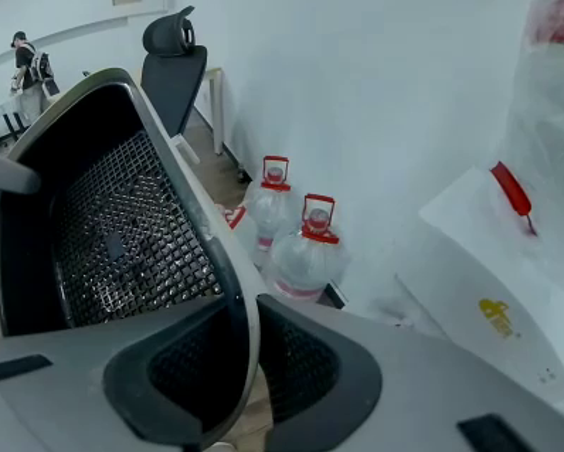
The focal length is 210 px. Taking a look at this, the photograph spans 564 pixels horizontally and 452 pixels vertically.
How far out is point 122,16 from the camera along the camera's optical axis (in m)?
1.658

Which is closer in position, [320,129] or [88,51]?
[320,129]

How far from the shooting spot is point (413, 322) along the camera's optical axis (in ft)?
0.975

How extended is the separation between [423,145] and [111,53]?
4123 mm

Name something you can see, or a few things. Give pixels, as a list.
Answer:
- container [114, 228]

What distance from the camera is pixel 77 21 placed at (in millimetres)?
1331

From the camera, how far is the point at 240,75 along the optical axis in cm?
107.5

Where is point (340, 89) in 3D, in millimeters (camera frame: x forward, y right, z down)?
(584, 198, -415)

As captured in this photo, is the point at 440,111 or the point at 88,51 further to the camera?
the point at 88,51

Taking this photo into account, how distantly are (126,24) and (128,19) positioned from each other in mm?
93

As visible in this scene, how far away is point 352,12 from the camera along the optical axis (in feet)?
1.352

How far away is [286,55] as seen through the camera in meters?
0.703

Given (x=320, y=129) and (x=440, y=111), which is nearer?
(x=440, y=111)

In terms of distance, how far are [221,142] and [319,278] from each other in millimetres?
1452

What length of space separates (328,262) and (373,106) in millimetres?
502

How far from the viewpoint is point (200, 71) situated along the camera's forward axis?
50.3cm

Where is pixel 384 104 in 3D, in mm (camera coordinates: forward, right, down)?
(492, 283, -309)

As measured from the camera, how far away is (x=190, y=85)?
0.537m
